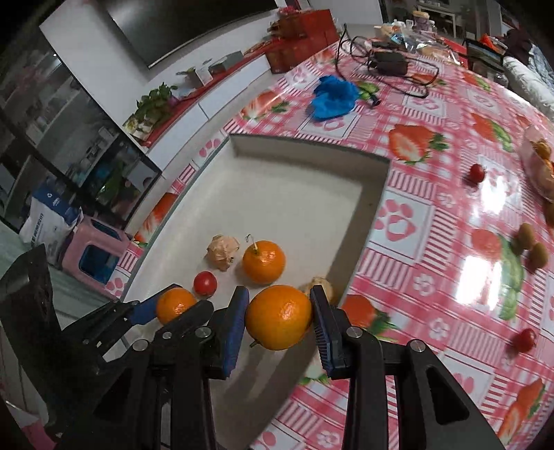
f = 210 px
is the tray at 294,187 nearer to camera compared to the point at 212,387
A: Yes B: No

B

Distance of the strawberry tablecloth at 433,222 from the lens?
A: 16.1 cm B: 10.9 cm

A

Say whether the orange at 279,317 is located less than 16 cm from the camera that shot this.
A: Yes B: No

A

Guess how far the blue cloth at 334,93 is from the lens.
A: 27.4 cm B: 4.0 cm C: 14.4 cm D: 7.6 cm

A

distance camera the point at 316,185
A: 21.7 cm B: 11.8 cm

A

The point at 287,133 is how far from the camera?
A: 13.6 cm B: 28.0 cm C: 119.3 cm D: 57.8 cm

B

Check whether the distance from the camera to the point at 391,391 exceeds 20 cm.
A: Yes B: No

B

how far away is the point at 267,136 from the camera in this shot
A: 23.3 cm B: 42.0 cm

A

